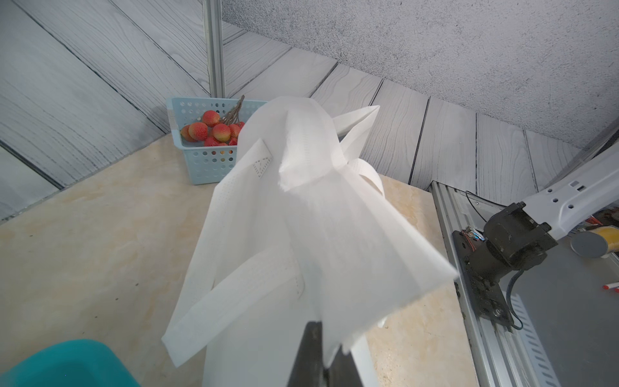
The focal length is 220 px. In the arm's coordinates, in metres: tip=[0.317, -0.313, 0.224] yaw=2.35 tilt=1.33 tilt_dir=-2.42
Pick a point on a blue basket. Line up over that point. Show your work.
Blue basket: at (211, 162)
Spot straight below the gripper: below the image
Gap right in the image ≈ -0.167 m
Gap up in the image ≈ 0.314 m
Image right, in the arm's axes = (cos(yaw), sin(yaw)) = (cos(2.35), sin(2.35)) = (-0.703, 0.711)
Image up, in the arm's axes = (-sin(yaw), cos(yaw)) = (-0.711, -0.703)
Move = gap right * image right + gap up * image up = -0.167 * (-0.703, 0.711) + 0.314 * (-0.711, -0.703) = (-0.106, -0.339) m
New position = tip + move = (0.317, -0.313) + (-0.106, -0.339) = (0.211, -0.652) m
Distance to move = sqrt((-0.106)^2 + (-0.339)^2) = 0.355 m
Lined up before moving (within 0.02 m)? 0.355 >= 0.02, so no
